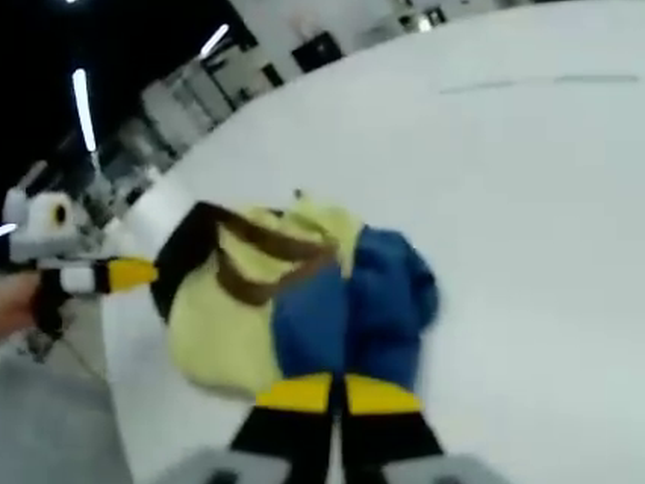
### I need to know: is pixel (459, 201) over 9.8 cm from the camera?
yes

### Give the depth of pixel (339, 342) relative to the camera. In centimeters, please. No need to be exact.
about 14 cm

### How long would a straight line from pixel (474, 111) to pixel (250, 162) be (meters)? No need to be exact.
about 0.46 m

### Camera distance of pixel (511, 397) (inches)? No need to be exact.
about 4 in

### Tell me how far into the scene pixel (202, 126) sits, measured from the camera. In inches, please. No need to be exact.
about 208 in

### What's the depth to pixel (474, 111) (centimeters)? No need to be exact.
about 30 cm

